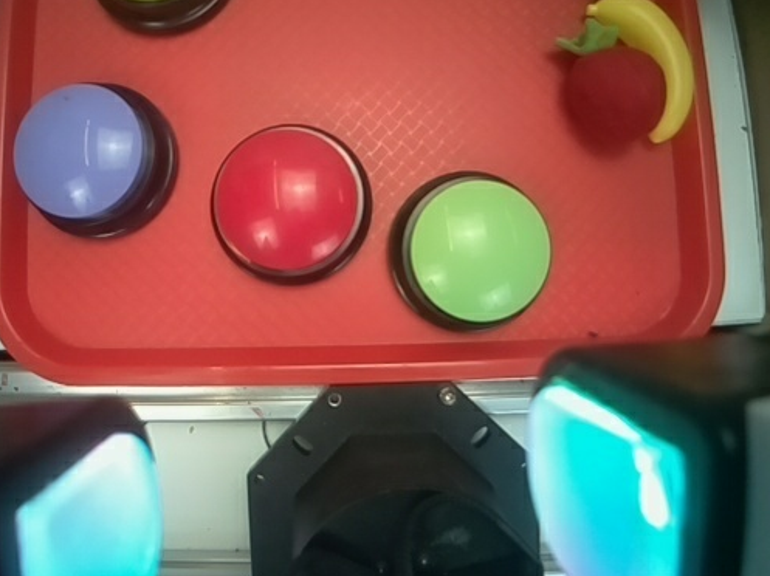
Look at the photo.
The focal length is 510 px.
### Edge to edge, how wide is the red button in inches? Leave out the unit.
3.1

### Let's figure out how wide the green button near column 474, row 251 is. Give it in inches. Leave out the unit.
3.0

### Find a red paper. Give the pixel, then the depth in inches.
Red paper not found.

### Is a toy banana visible?
Yes.

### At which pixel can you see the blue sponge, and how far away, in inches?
Blue sponge not found.

### Please report the distance between the lens and the red tray near column 343, row 39. Give it in inches. Leave out the unit.
11.6

